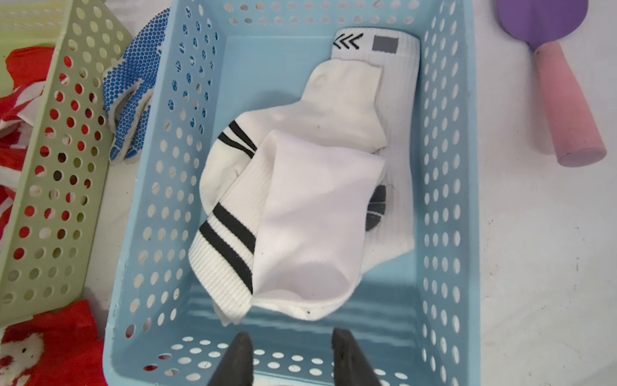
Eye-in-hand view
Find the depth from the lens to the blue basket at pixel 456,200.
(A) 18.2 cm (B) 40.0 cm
(A) 18.2 cm
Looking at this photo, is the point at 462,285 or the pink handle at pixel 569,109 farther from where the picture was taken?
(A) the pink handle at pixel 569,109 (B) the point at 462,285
(A) the pink handle at pixel 569,109
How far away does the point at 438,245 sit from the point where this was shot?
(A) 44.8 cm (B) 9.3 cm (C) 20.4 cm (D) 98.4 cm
(C) 20.4 cm
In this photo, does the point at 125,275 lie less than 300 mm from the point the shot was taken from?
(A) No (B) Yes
(B) Yes
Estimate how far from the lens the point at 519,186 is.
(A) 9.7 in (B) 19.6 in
(A) 9.7 in
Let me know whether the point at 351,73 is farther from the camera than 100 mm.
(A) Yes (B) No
(A) Yes
